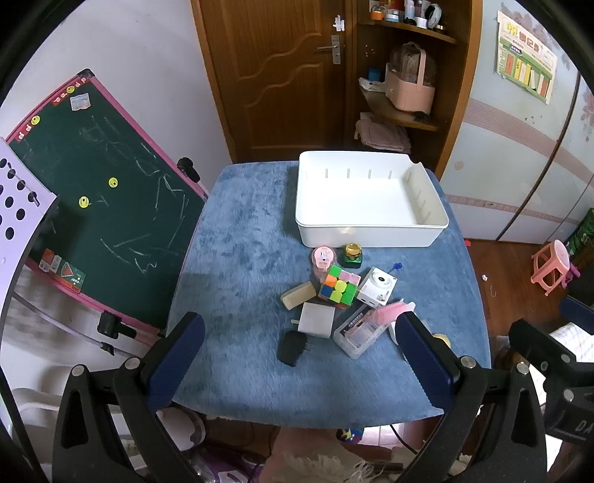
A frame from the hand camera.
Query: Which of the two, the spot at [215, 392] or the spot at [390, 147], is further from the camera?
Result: the spot at [390, 147]
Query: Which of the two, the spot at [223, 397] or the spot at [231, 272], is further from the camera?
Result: the spot at [231, 272]
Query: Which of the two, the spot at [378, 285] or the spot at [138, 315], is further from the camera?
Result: the spot at [138, 315]
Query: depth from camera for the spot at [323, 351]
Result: 14.1 inches
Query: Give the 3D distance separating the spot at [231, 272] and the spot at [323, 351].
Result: 9.4 inches
